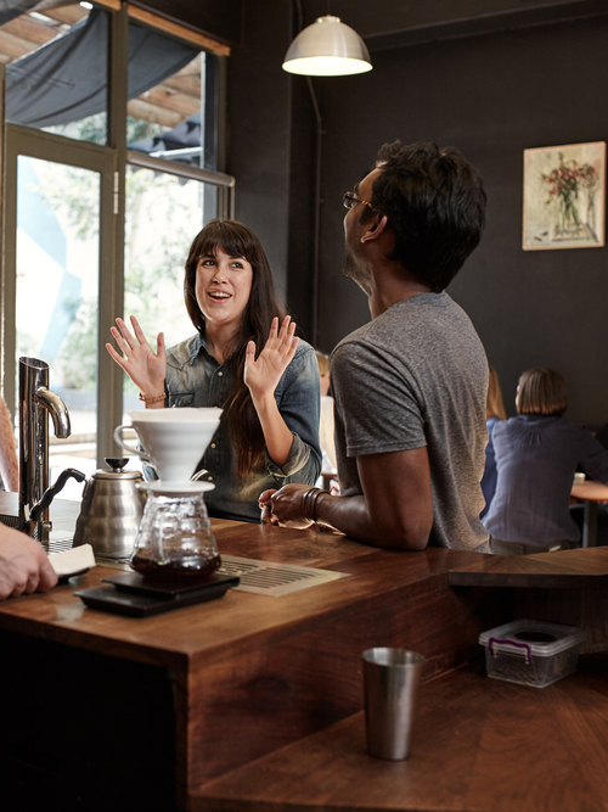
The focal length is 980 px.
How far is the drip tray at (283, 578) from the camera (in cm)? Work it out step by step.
Edge pixels: (220, 556), (348, 575)
True size: about 19.0 cm
Size in the image = sqrt((348 - 220)^2 + (575 - 556)^2) = 129 px
Depth = focal length * true size / size in the image = 980 * 19.0 / 129 = 144.3 cm
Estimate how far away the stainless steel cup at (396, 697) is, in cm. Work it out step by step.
Edge pixels: (393, 648), (393, 760)
True size: about 13.6 cm
Size in the image = 760 - 648 = 112 px
Depth = focal length * true size / size in the image = 980 * 13.6 / 112 = 119.0 cm
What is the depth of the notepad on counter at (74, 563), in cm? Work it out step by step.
Edge pixels: (52, 567), (94, 555)
True size: about 6.2 cm
Size in the image = sqrt((94 - 52)^2 + (567 - 555)^2) = 44 px
Depth = focal length * true size / size in the image = 980 * 6.2 / 44 = 138.1 cm
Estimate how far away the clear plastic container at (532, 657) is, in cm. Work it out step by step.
Edge pixels: (478, 642), (578, 658)
True size: about 15.6 cm
Size in the image = sqrt((578 - 478)^2 + (658 - 642)^2) = 101 px
Depth = focal length * true size / size in the image = 980 * 15.6 / 101 = 151.4 cm
